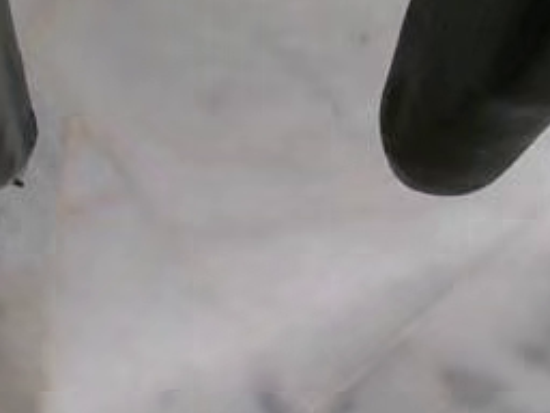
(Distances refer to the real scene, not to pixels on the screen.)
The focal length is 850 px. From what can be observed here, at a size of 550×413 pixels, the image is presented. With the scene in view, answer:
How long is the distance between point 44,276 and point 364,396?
0.877 feet

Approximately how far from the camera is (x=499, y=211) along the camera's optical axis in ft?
2.212

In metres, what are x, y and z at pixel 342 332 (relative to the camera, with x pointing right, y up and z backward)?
(0.051, -0.099, -0.669)

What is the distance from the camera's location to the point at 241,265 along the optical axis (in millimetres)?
652

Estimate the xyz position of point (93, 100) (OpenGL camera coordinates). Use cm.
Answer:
(-13.5, 7.8, -62.1)

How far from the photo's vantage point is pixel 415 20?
9.1 cm

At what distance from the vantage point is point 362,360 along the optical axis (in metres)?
0.674

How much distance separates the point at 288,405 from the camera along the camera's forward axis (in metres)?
0.670

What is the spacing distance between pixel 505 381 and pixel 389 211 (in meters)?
0.169

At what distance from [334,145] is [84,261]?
20.8cm

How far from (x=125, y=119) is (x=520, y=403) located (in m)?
0.386

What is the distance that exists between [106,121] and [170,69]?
0.061 m

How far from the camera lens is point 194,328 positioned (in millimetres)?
652

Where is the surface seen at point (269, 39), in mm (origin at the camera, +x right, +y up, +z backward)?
(-5, 123, -634)

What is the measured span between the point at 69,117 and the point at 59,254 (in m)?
0.104

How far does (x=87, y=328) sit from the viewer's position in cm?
64.0

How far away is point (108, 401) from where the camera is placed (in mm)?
649

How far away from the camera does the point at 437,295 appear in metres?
0.676
